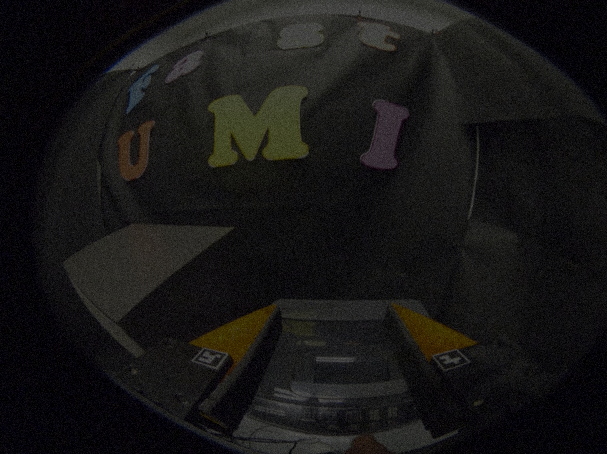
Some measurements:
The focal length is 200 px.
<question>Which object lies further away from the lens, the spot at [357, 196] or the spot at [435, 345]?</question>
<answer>That's the spot at [357, 196].</answer>
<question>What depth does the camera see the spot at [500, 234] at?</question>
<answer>38.8cm, roughly.</answer>
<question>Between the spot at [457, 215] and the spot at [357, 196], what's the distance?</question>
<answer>About 36.9cm.</answer>
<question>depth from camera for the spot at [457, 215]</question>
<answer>The camera is 54.9cm from the spot at [457, 215].</answer>
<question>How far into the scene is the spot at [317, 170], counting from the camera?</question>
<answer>Approximately 65.2cm.</answer>
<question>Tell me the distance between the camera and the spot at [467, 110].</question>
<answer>Close to 40.6cm.</answer>
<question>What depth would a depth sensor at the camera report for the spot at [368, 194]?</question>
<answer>About 68.2cm from the camera.</answer>
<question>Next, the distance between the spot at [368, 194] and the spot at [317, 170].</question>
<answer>It comes to 20.2cm.</answer>
